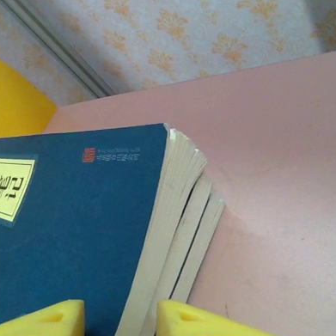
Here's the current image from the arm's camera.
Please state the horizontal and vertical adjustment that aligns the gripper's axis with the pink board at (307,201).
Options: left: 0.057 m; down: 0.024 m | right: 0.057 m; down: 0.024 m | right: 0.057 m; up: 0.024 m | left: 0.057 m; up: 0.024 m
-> right: 0.057 m; up: 0.024 m
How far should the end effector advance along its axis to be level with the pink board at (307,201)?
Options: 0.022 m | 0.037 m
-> 0.022 m
